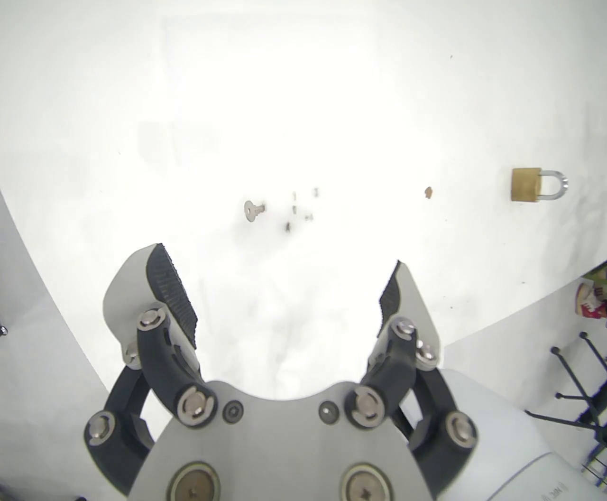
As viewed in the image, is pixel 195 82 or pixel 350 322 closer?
pixel 195 82

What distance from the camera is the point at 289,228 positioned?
0.777 ft

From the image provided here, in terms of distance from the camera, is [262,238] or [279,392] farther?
[279,392]

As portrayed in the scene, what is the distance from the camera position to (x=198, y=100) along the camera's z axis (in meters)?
0.19

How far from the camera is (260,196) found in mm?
222

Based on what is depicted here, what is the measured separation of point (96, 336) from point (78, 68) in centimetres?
24.2

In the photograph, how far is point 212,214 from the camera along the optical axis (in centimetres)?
21.6

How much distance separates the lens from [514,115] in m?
0.27

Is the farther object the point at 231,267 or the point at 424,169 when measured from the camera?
the point at 424,169

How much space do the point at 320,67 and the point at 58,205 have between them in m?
0.27

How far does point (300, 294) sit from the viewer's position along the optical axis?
0.26 m

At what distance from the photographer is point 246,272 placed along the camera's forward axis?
238 millimetres

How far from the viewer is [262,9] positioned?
18.2 centimetres

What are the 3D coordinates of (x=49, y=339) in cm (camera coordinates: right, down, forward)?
(-25.8, 9.4, 22.5)

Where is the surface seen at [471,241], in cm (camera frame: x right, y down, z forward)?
(25.5, -1.7, 30.3)

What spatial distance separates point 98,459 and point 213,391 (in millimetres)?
39

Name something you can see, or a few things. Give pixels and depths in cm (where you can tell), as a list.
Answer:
- brass padlock [538, 184]
- small silver key [252, 208]: 22.3 cm
- brown crumb [427, 191]: 26.8 cm

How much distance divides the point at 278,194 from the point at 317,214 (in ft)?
0.15
